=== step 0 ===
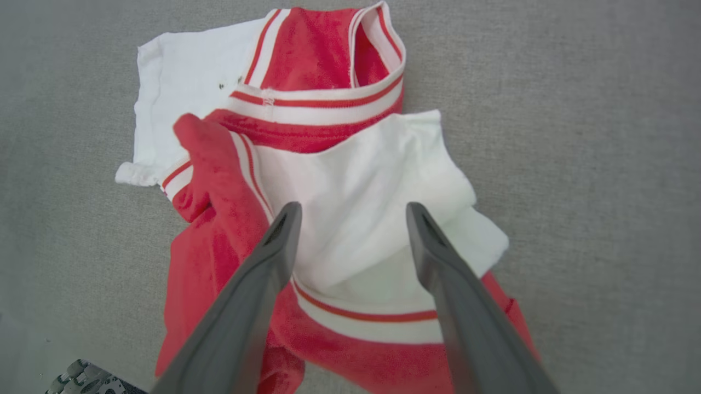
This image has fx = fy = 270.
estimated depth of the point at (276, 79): 17.6 cm
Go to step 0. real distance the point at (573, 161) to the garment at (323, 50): 16.2 cm
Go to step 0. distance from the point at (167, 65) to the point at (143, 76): 2.5 cm
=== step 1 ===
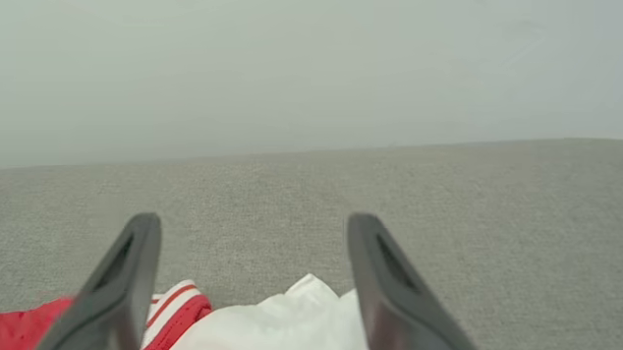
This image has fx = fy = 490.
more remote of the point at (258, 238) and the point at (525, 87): the point at (525, 87)
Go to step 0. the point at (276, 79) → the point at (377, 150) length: 10.0 cm
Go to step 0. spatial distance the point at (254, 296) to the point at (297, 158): 7.0 cm
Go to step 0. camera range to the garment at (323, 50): 17.2 cm
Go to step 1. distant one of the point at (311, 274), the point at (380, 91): the point at (380, 91)
